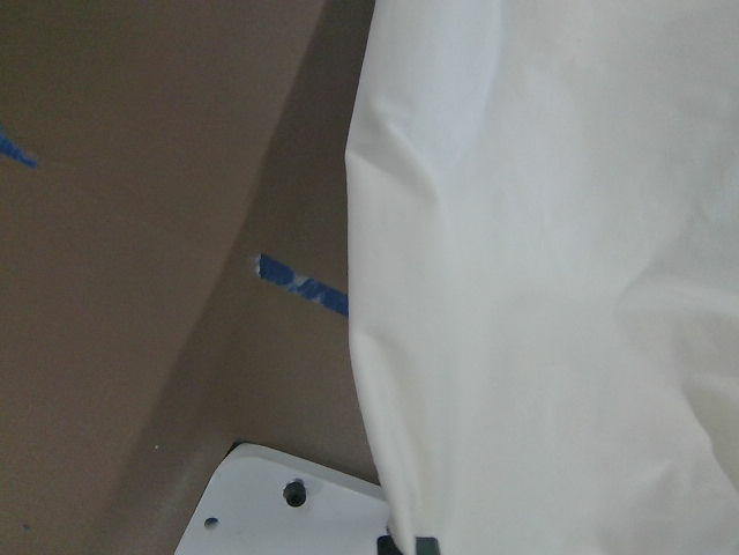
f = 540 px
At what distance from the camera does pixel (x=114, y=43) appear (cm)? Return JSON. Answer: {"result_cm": 22.1}
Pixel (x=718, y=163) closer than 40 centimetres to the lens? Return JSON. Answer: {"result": true}
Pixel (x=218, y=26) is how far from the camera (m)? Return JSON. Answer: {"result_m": 0.228}
